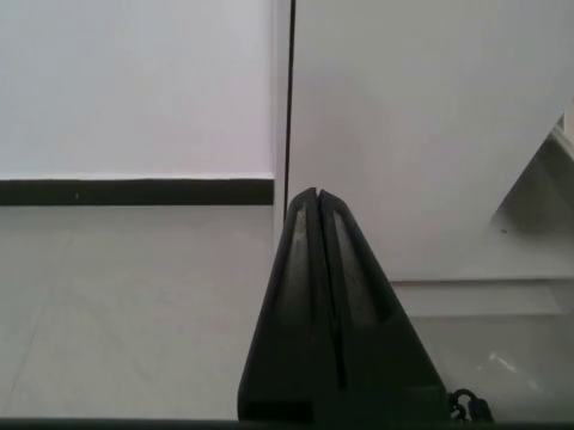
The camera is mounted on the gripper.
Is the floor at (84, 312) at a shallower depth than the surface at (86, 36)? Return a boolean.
false
